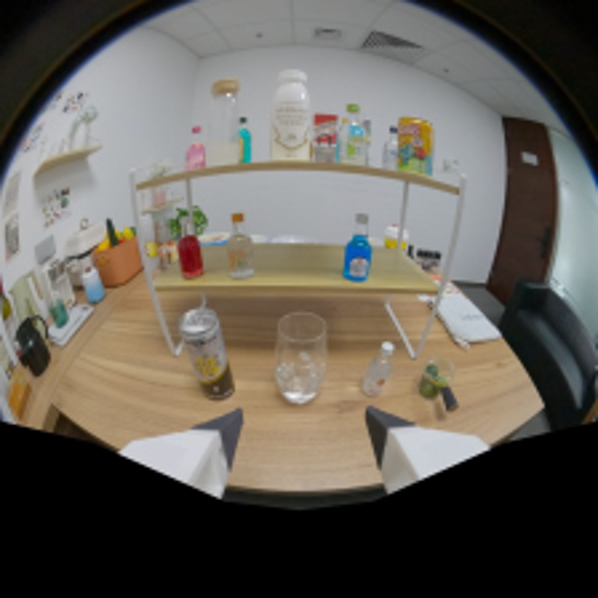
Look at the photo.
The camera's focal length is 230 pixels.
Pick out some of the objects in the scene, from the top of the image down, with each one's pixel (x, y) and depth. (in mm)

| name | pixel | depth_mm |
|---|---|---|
| small clear bottle | [244, 129] | 316 |
| glass jar with cork lid | [222, 132] | 231 |
| white bottle | [289, 137] | 236 |
| small clear bottle | [391, 150] | 323 |
| small clear bottle | [161, 228] | 681 |
| small clear bottle | [238, 246] | 318 |
| blue bottle | [359, 249] | 320 |
| red bottle | [190, 260] | 331 |
| wooden two-tier shelf | [281, 268] | 381 |
| clear drinking glass | [300, 356] | 274 |
| white bottle | [380, 369] | 318 |
| glass with green limes | [436, 375] | 324 |

